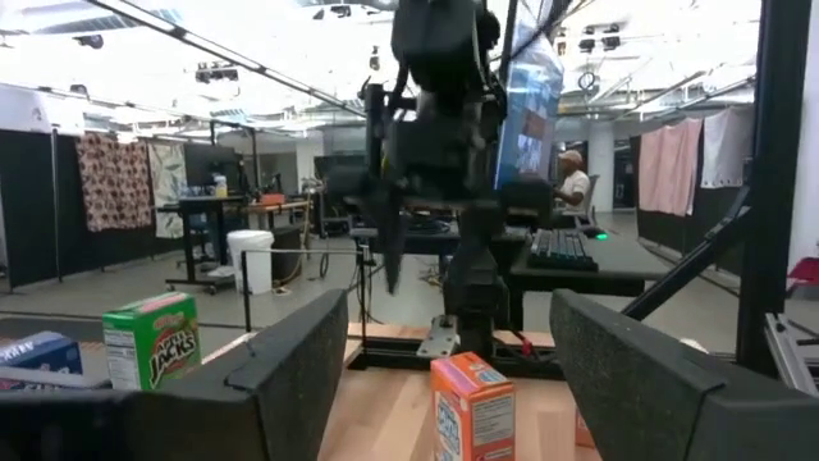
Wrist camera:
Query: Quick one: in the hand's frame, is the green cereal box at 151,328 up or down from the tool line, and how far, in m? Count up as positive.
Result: -0.162
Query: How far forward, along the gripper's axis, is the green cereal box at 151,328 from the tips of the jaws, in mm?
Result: 239
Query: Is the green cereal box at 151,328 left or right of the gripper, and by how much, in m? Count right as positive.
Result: -0.259
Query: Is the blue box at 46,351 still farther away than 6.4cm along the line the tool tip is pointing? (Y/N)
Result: Y.
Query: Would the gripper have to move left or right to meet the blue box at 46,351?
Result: left
